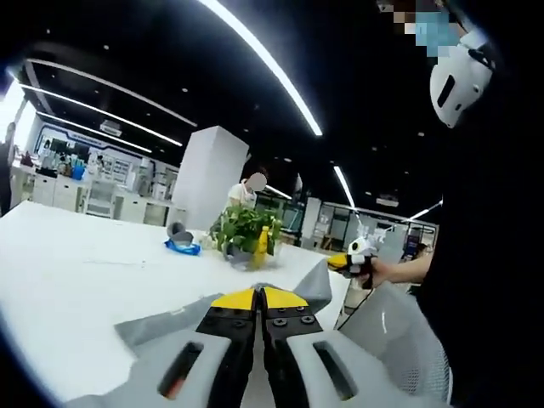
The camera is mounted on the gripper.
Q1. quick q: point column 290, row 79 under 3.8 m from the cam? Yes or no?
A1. yes

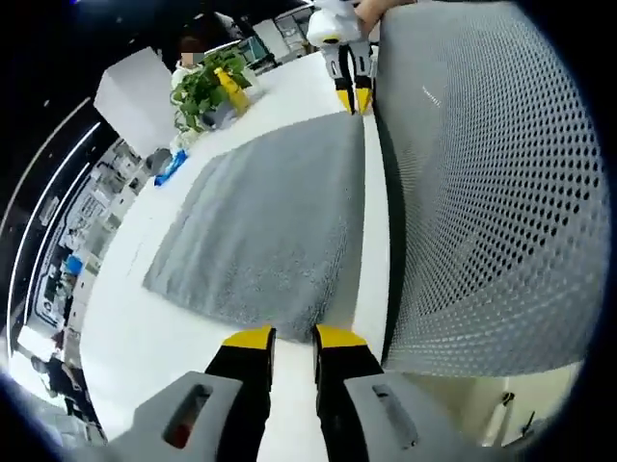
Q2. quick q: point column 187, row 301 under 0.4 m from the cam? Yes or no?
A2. yes

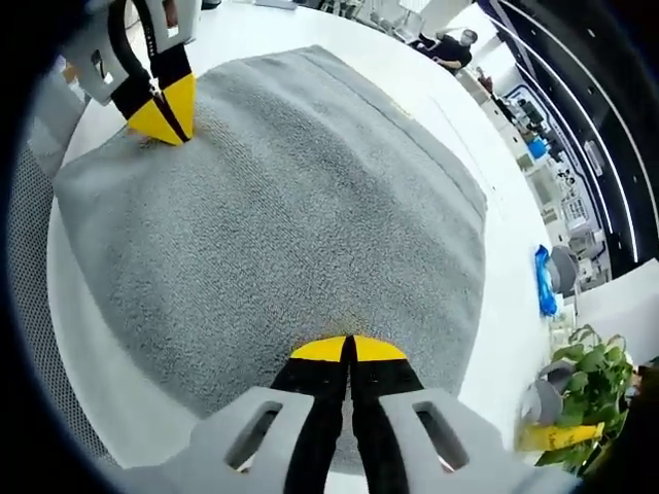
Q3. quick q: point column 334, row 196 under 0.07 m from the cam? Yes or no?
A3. no

